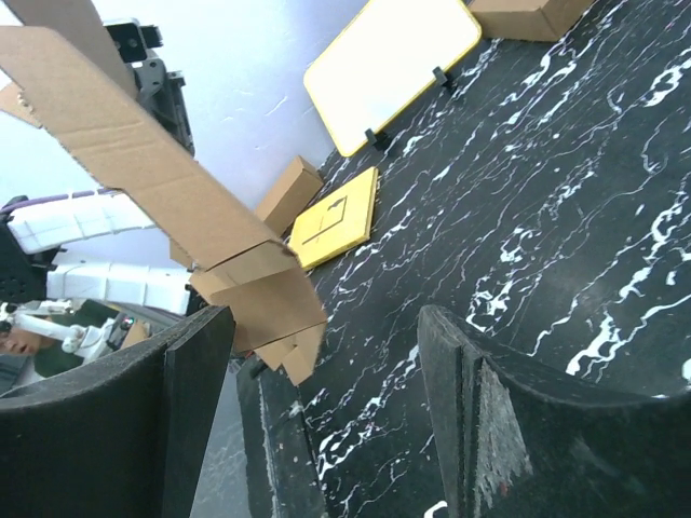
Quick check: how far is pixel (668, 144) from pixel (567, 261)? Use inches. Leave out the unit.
5.0
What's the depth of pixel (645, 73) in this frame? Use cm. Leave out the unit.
40.7
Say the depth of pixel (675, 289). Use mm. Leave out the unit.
298
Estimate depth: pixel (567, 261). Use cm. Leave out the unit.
37.2
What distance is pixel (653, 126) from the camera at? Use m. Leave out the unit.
0.373
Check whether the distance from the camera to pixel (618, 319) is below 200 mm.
No
